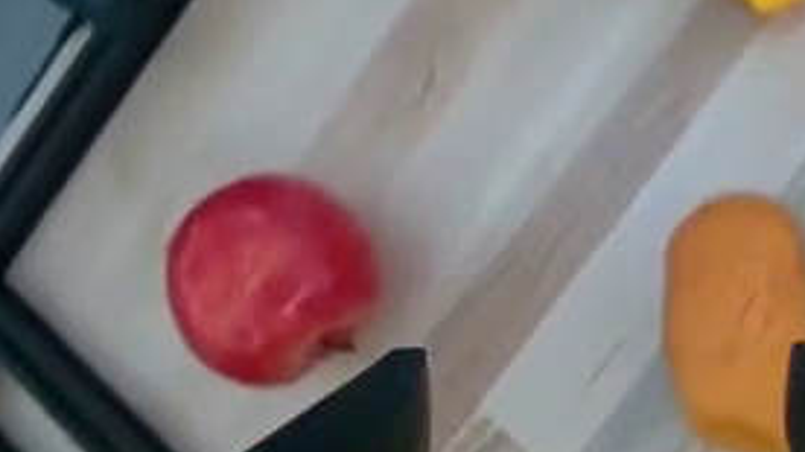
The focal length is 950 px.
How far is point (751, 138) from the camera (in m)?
0.37
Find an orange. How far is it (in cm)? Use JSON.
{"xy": [745, 316], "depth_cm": 31.1}
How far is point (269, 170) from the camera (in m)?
0.42
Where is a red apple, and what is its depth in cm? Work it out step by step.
Location: (272, 278)
Edges: (178, 331), (360, 221)
Apparent span = sqrt((360 - 178)^2 + (331 - 221)^2) = 213 px
Actual span: about 7.9 cm
Distance from the camera = focal length * actual span / apparent span = 950 * 7.9 / 213 = 35.2 cm
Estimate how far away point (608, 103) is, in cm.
38.4
